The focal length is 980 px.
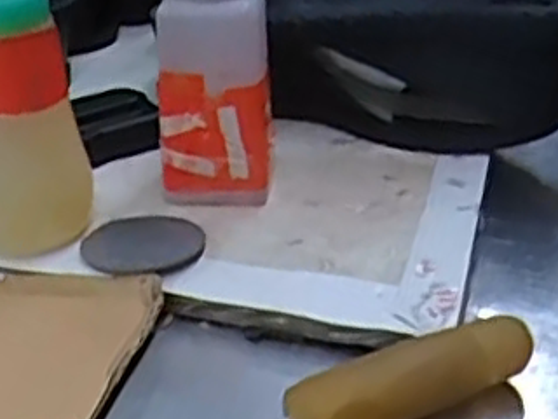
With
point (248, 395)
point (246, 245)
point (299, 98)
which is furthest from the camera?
point (299, 98)

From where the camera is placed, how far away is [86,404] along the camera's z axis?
0.377 metres

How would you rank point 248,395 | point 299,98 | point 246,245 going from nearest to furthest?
point 248,395
point 246,245
point 299,98

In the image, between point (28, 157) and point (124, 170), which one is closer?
point (28, 157)

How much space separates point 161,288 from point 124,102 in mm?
159

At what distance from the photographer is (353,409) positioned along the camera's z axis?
371 millimetres

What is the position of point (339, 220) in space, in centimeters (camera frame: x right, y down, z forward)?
(2.9, 0.5, 48.0)

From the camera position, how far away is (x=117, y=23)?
0.713m

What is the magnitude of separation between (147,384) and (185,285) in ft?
0.170

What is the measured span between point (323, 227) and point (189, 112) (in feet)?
0.280

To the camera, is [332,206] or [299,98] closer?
[332,206]

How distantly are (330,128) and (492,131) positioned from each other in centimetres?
9.0

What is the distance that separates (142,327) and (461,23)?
0.237m

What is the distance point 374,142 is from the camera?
553mm

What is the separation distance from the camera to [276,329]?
0.427m

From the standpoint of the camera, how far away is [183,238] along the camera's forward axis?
45.9 centimetres

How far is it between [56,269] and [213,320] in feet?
0.257

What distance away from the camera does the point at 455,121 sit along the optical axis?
0.561 metres

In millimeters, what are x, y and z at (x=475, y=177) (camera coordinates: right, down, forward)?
(100, -17, 511)

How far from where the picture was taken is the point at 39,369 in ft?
1.314

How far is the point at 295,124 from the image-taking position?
579 millimetres

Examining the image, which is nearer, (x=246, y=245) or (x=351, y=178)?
(x=246, y=245)

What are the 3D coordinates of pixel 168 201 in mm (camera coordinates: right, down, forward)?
(-57, -4, 502)
